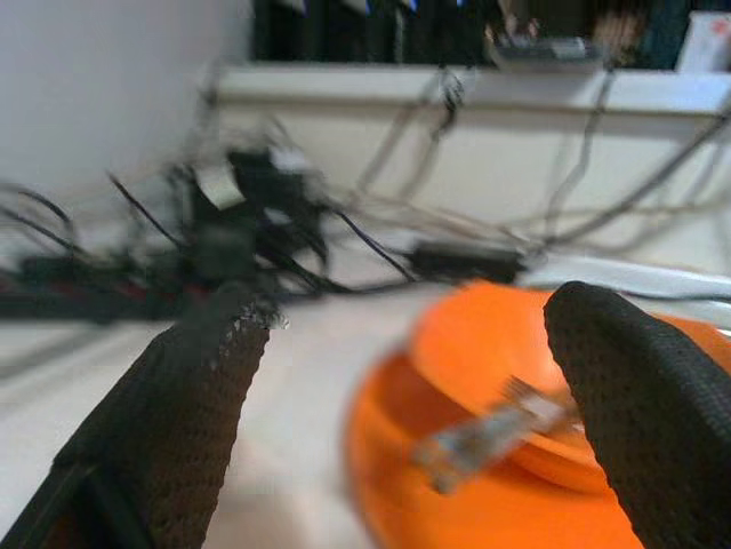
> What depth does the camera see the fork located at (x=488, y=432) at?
15.6 cm
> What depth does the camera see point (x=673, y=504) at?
6.3 cm
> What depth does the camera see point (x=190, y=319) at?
8.1 cm
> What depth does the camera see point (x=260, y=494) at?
22.3 cm
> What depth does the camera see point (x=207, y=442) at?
7.1 cm
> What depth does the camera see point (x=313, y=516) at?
21.1 cm
